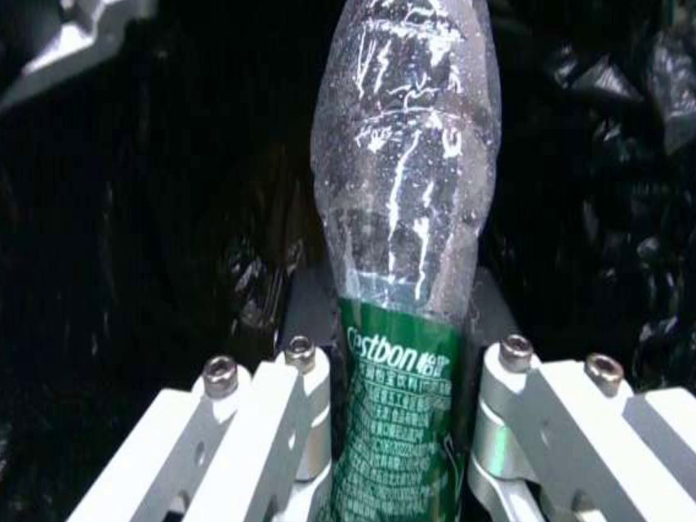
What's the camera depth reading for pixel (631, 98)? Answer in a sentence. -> Seen from the camera, pixel (631, 98) lies at a depth of 15.7 cm.
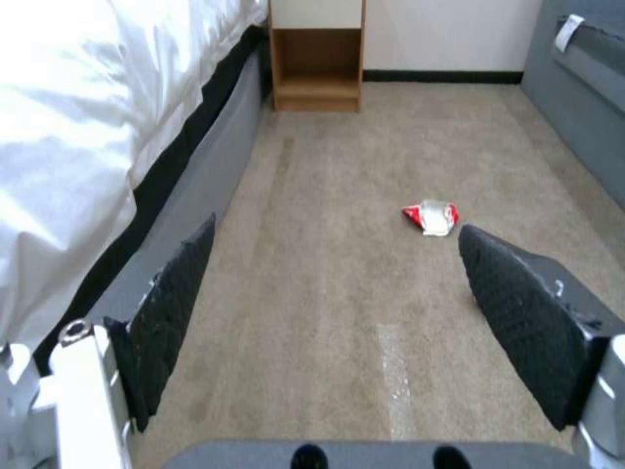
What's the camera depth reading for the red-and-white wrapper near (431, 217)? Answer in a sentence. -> Seen from the camera, the red-and-white wrapper near (431, 217) lies at a depth of 94.6 cm.
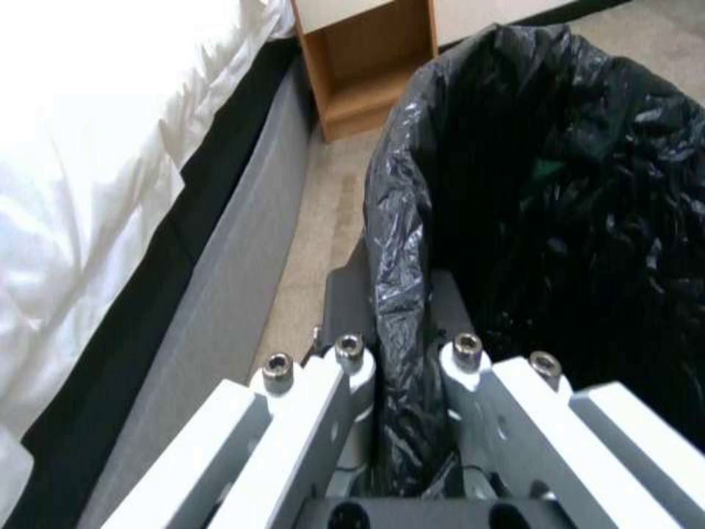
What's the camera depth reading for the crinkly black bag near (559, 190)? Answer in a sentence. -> Seen from the camera, the crinkly black bag near (559, 190) lies at a depth of 18.4 cm.
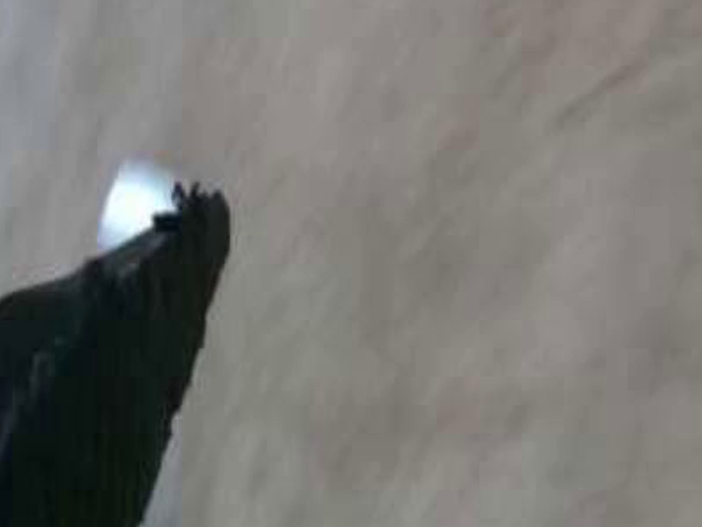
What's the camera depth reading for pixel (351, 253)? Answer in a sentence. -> Seen from the camera, pixel (351, 253) lies at a depth of 32.9 cm.
